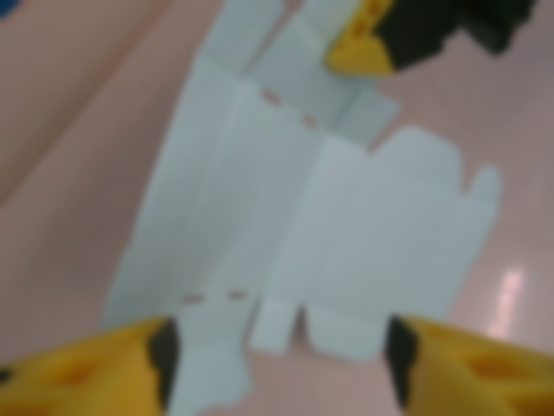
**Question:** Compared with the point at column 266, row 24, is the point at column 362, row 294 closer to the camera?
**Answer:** no

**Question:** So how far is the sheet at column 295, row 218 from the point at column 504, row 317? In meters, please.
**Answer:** 0.245 m

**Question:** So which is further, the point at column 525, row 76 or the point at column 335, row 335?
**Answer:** the point at column 525, row 76

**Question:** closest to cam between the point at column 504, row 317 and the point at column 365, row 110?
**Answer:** the point at column 365, row 110

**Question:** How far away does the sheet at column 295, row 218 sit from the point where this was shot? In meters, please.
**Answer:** 0.284 m

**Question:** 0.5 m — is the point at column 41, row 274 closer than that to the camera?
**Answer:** yes

